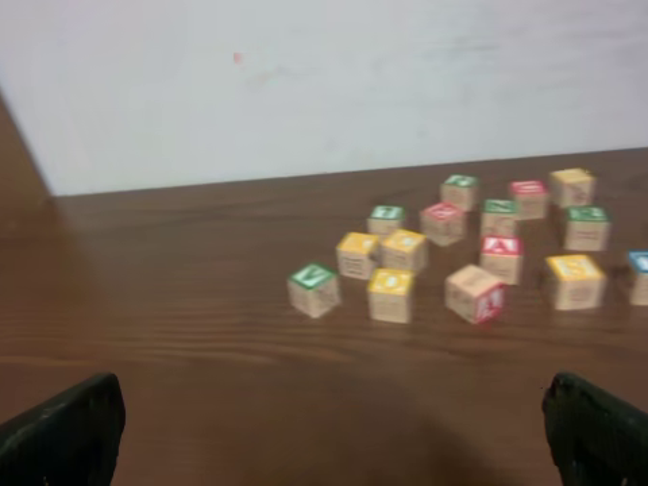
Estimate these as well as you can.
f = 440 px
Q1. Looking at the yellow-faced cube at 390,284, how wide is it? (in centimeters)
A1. Around 3.2 cm across.

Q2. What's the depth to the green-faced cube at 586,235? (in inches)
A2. Roughly 15.2 in.

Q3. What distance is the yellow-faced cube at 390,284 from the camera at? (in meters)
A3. Its depth is about 0.344 m.

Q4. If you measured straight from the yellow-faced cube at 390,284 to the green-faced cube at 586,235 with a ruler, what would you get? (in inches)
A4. They're about 7.4 in apart.

